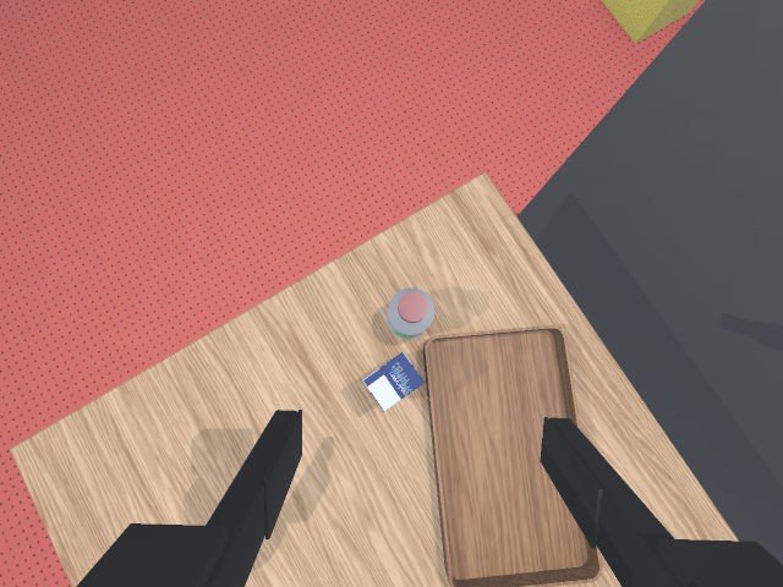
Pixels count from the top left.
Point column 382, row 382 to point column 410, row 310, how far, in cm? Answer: 7.5
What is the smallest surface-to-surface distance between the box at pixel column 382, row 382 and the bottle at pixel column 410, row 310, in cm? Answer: 2.0
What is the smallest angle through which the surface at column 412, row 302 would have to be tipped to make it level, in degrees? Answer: 0
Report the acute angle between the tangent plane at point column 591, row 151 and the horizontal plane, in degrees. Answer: 90
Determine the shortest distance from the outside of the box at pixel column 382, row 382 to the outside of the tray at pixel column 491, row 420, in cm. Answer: 1.1
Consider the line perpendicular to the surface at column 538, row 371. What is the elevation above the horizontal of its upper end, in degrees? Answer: 90
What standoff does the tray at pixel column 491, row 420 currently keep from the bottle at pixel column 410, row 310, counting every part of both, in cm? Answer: 1.0
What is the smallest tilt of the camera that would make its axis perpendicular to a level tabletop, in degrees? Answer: 10
